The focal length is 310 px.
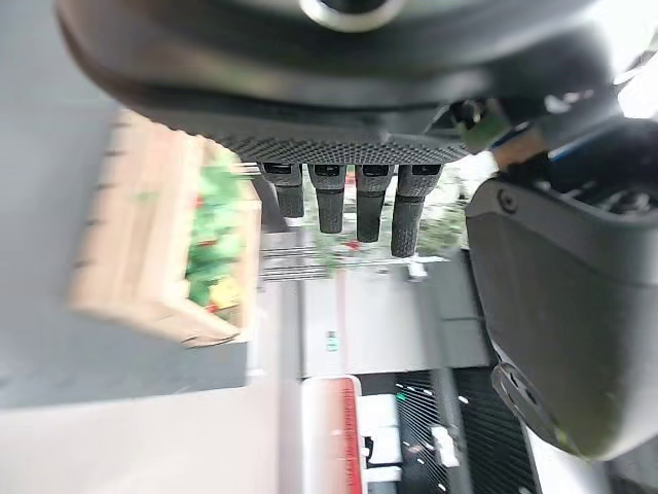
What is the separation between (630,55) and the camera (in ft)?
0.14

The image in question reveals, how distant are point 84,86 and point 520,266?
629 millimetres

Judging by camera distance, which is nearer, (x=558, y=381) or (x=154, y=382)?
(x=558, y=381)

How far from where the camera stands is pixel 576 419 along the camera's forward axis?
71 millimetres

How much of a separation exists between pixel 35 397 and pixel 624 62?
52.6 cm

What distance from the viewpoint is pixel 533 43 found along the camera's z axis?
4.4cm

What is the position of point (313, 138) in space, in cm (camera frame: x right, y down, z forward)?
(-0.7, -2.5, 6.5)

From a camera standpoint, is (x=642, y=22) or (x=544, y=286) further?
(x=544, y=286)

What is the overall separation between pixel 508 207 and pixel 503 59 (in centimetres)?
2.8

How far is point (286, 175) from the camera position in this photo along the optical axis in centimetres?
12.4

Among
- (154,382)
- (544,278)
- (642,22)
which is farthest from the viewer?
(154,382)

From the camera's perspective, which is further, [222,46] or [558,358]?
[558,358]

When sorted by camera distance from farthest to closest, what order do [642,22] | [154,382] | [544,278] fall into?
[154,382], [544,278], [642,22]

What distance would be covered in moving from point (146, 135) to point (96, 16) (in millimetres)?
582

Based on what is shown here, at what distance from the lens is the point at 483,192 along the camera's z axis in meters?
0.07

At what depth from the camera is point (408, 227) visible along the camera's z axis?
0.16 metres

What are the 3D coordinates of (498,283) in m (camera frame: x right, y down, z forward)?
(0.036, 0.007, 0.075)

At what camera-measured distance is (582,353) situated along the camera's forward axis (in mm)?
62

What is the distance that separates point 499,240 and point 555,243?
0.01 metres

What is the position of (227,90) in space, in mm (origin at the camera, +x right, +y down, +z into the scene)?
(-20, -27, 52)

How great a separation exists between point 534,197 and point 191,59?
0.06m

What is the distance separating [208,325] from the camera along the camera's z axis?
0.53 meters

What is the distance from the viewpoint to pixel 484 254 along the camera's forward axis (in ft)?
0.25
